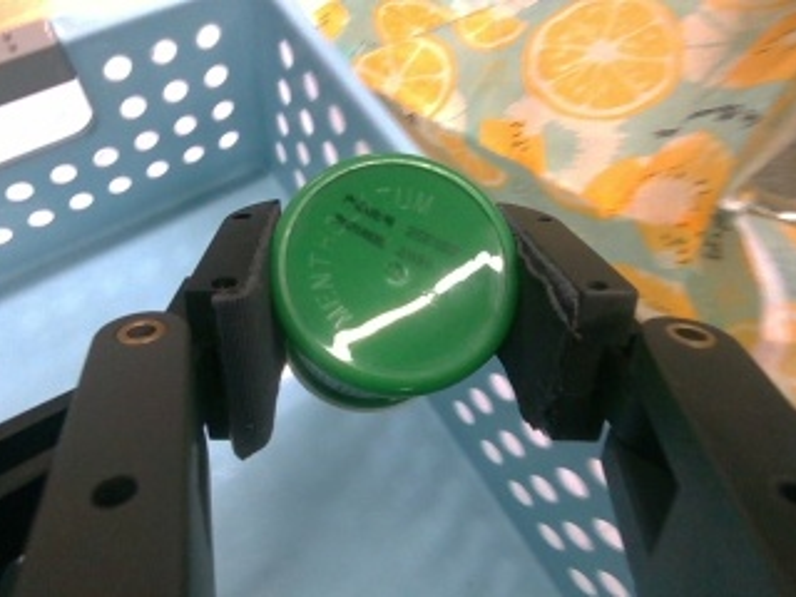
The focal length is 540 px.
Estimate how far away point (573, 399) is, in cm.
7.8
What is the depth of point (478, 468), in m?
0.187
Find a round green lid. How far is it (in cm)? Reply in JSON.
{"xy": [391, 262], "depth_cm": 8.3}
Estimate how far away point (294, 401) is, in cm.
19.3
